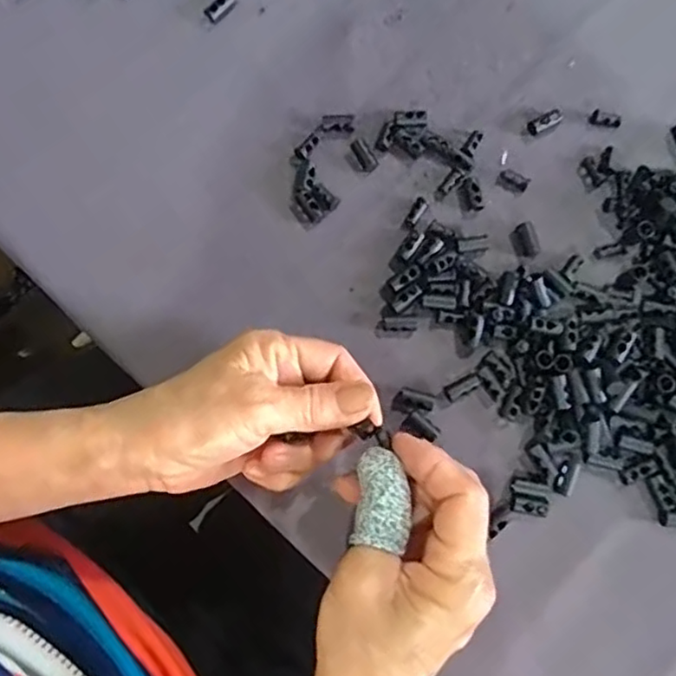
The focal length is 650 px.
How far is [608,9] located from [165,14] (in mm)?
264

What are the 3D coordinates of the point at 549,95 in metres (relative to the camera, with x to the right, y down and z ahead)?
(0.123, -0.141, 0.379)

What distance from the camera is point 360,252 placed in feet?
1.166

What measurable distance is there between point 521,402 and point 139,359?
7.87 inches

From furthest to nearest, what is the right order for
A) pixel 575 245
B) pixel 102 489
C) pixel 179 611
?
pixel 179 611 → pixel 575 245 → pixel 102 489

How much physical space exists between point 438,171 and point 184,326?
166mm

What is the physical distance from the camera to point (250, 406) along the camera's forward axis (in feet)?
0.884

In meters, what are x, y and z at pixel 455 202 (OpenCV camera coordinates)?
(0.066, -0.076, 0.363)

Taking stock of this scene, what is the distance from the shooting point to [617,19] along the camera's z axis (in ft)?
1.287

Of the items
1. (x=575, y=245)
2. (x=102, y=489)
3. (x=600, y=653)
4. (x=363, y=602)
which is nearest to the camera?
(x=363, y=602)

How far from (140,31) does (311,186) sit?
14.1 cm

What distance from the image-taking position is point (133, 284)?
345mm

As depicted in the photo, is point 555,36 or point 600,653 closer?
point 600,653

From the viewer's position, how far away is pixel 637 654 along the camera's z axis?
12.82 inches

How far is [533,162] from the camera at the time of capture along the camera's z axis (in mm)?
371

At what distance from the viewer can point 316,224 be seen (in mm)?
357

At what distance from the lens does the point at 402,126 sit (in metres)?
0.365

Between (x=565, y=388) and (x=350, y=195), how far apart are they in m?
0.154

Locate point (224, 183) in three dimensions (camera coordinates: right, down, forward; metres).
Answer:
(-0.063, -0.086, 0.358)

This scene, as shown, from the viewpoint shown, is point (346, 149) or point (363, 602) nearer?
point (363, 602)

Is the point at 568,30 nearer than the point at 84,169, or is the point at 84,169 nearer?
the point at 84,169

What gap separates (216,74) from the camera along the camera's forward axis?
1.217ft

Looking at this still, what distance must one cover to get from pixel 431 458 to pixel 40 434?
163 millimetres
